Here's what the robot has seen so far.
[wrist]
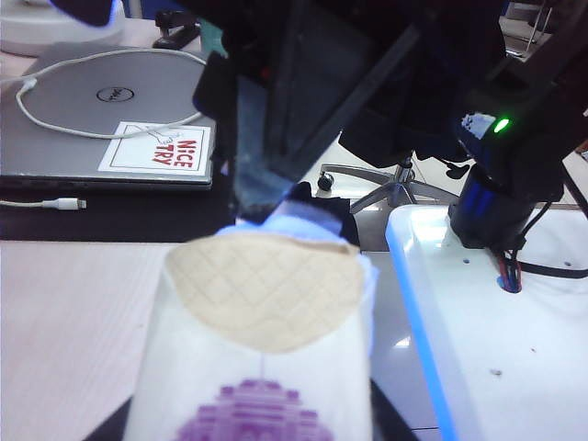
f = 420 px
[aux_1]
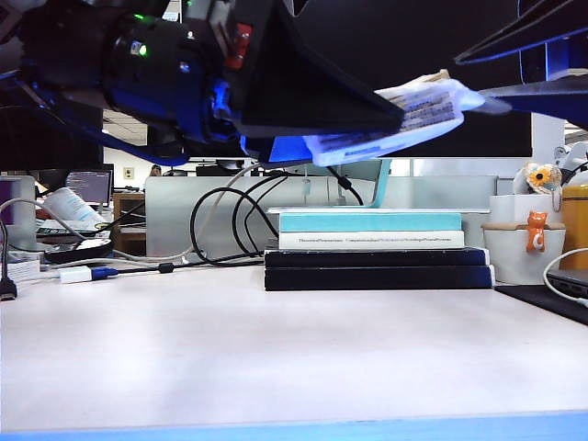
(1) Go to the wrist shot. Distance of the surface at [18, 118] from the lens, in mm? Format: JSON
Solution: {"estimate_mm": 406}
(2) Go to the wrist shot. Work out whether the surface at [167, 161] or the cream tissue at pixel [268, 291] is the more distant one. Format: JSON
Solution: {"estimate": "surface at [167, 161]"}
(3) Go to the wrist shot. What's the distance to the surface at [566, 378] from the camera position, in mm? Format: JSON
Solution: {"estimate_mm": 281}
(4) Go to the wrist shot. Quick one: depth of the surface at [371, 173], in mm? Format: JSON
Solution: {"estimate_mm": 1380}
